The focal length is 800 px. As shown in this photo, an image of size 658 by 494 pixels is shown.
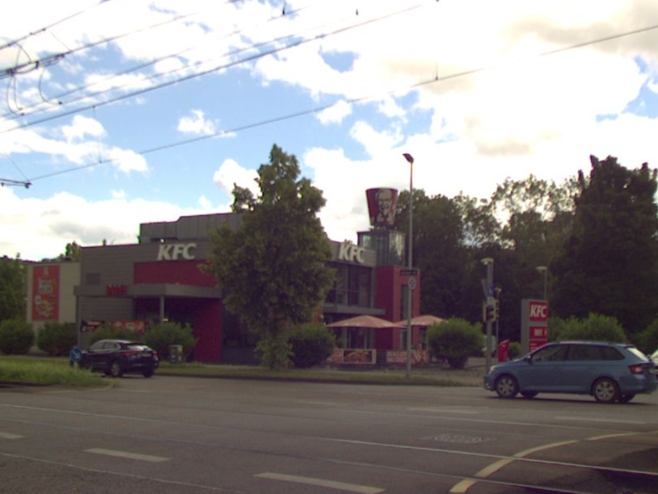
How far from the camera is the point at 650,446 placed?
9.97 m

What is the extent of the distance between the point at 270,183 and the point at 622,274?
29.1 metres

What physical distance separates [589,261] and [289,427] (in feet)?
154

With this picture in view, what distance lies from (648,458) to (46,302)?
57418 mm

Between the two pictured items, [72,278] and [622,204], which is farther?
[72,278]

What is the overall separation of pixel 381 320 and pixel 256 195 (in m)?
23.2

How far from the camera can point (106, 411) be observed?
15143 mm

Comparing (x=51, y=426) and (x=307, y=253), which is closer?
(x=51, y=426)

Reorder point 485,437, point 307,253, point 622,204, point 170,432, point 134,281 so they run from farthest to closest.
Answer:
point 134,281
point 622,204
point 307,253
point 170,432
point 485,437

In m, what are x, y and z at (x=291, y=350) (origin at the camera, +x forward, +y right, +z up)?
(34.31, -1.61, -4.33)

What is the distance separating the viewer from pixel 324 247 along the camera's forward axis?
35.0 metres

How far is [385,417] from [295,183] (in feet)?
72.6

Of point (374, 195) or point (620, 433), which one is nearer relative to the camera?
point (620, 433)

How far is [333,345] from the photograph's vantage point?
128 ft

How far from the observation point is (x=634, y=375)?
18197 millimetres

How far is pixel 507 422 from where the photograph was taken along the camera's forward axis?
13.0 meters

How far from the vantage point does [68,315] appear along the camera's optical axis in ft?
195

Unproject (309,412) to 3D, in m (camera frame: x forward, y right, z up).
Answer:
(15.00, -0.37, -3.05)

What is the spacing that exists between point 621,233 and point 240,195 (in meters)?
28.0

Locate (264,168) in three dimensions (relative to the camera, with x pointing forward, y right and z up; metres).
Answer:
(34.32, -2.69, 3.19)

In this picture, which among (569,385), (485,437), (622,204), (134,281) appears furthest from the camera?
(134,281)

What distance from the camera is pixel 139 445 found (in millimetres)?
10286

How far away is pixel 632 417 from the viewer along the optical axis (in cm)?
1428
